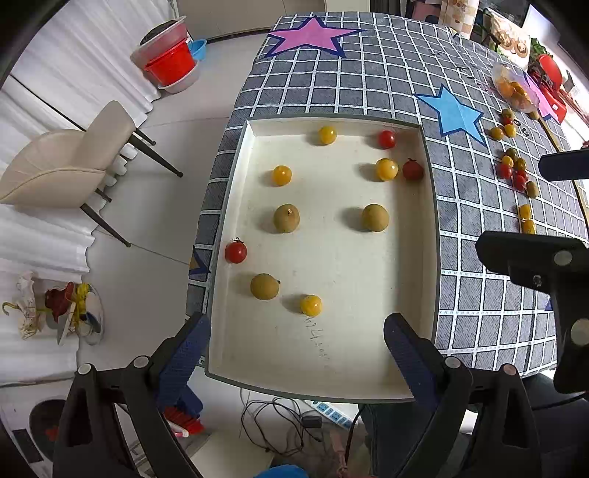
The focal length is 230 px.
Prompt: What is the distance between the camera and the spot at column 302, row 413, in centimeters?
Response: The depth is 68.5 centimeters.

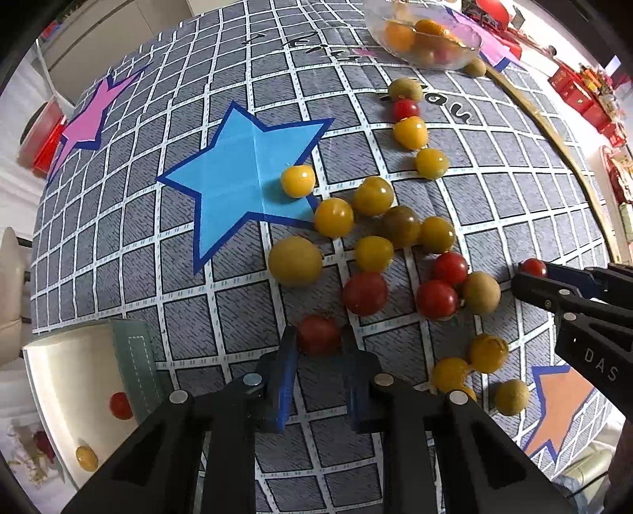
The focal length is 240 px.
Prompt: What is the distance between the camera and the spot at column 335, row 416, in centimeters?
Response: The depth is 12.0 centimeters.

